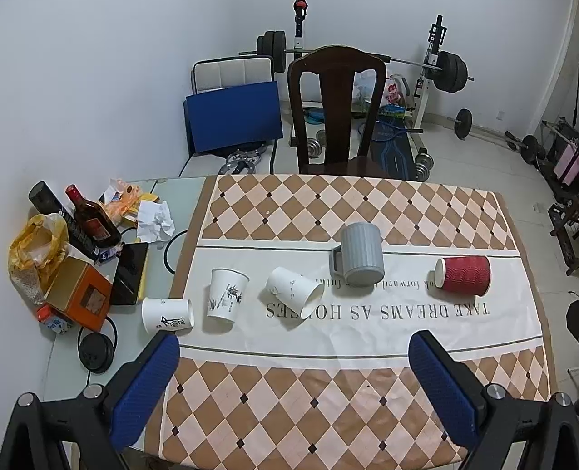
Question: Please tell me the depth of the surface at (66,273) as seen from the camera. Report lengths in feet.
Answer: 1.4 feet

Question: From where this photo was taken, how far away is the surface at (242,42)? Report lengths in feet.
Answer: 5.9 feet

Question: Estimate the depth separation of the surface at (478,147) relative to the surface at (268,125). Report lengths in feet.
Answer: 2.8 feet

Question: Which of the two, the surface at (226,291) or the surface at (443,175), is further from the camera?
Answer: the surface at (443,175)

Question: Estimate the camera's range to the surface at (201,393). Report lengths in feet.
Answer: 1.4 feet

Question: Estimate the true distance between the surface at (201,393) and the surface at (66,273). Report lengths in feet.
Answer: 1.2 feet

Question: Between the surface at (443,175) and the surface at (242,42), how far is it? Report lengths in feet.
Answer: 6.1 feet

Question: Calculate the distance from the surface at (226,291) to the surface at (268,125). Report lengths in feet.
Answer: 3.3 feet

